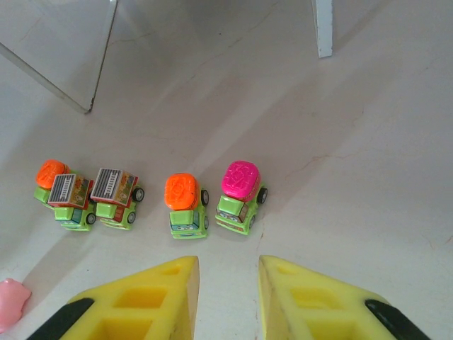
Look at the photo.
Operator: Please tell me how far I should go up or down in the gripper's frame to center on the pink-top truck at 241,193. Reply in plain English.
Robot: The gripper's vertical error to the pink-top truck at 241,193, expressed in its own frame, is 3.4 centimeters down.
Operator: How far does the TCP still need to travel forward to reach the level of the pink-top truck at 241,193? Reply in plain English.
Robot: Counting only the direction the gripper points, the pink-top truck at 241,193 is ahead of the jaw tips by 10.4 centimeters.
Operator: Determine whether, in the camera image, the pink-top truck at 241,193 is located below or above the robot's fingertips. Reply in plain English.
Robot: In the camera image, the pink-top truck at 241,193 is above the robot's fingertips.
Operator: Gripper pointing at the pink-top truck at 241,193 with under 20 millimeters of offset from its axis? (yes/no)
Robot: No
